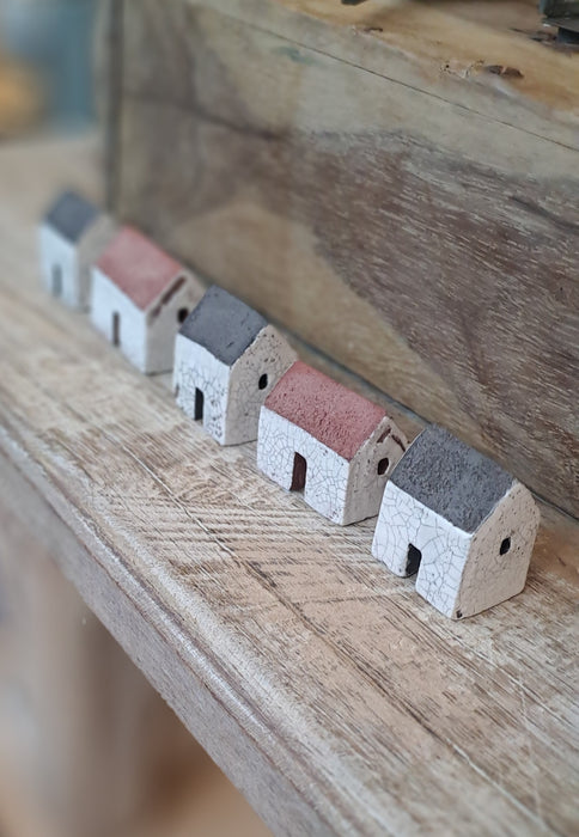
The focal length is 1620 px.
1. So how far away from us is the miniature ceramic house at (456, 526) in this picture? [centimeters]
35.8
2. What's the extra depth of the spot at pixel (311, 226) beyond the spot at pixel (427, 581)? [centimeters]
7.5
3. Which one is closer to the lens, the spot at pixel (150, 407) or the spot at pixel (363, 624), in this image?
spot at pixel (363, 624)
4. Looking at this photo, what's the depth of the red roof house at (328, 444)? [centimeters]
38.4
